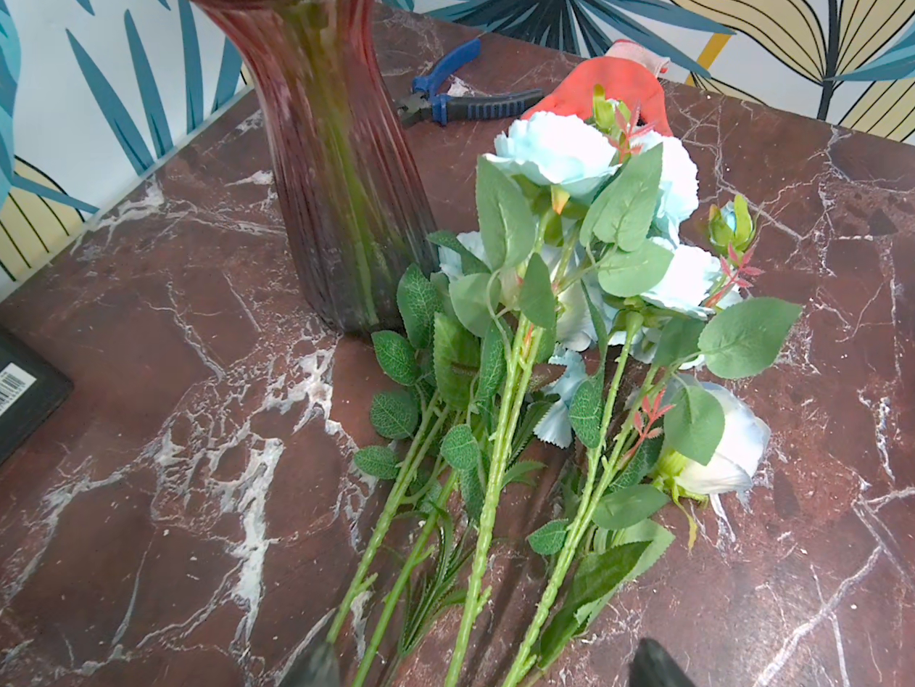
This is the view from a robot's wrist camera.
Q1. Would pulling the vase to the left bring it closer to the centre of the photo?
A1. No.

Q2. To tow the vase closer to the centre of the photo, which side of it should the rope be tied to, left or right?
A2. Right.

